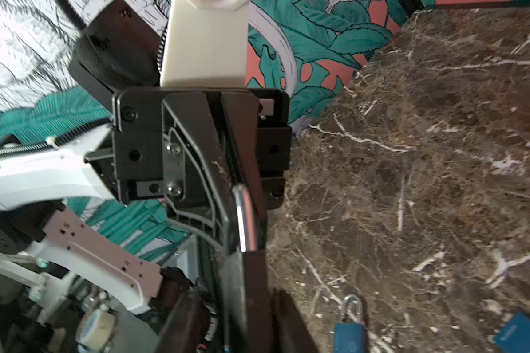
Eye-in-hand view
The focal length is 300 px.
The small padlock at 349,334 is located 351 millimetres from the end effector's fingertips.
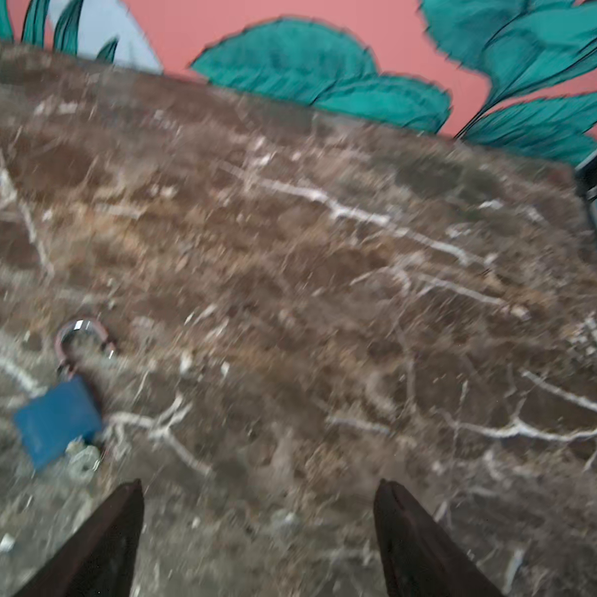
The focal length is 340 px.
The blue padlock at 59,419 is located 177 millimetres from the end effector's fingertips.
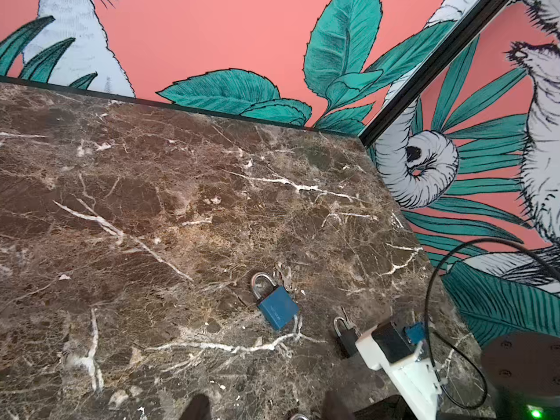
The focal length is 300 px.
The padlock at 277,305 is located 284 millimetres from the end effector's fingertips.
